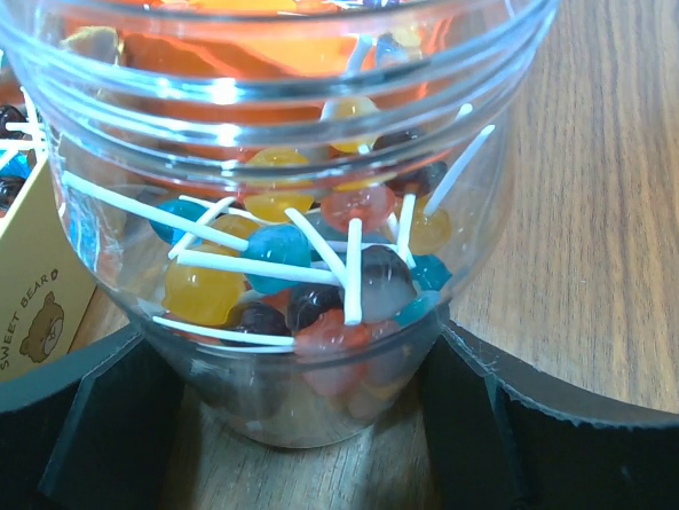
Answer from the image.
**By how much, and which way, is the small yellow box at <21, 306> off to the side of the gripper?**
left: 7.5 cm

